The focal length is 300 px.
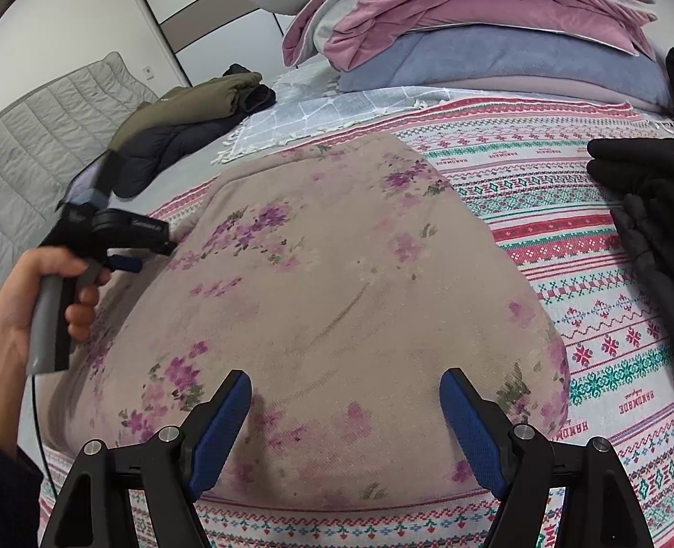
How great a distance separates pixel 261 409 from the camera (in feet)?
0.424

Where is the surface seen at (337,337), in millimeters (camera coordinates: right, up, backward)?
(0, -32, -145)

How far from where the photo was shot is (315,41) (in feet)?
1.427

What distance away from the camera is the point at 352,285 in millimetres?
165

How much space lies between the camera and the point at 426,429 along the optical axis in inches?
4.19

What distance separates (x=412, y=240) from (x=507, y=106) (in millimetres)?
402

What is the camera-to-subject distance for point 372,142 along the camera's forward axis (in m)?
0.278

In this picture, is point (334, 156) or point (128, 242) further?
point (334, 156)

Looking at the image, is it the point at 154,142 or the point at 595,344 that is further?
the point at 154,142

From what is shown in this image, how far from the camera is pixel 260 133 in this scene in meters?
0.582

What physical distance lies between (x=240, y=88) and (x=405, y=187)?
73.4 centimetres

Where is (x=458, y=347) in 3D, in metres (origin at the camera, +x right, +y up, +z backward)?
(0.055, -0.033, -0.124)

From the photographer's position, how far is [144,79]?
1.181 m

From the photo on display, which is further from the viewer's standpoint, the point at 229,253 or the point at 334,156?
the point at 334,156

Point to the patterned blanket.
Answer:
[609,255]

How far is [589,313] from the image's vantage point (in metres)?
0.163

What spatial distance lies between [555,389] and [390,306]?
0.093m

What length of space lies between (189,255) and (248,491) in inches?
7.87
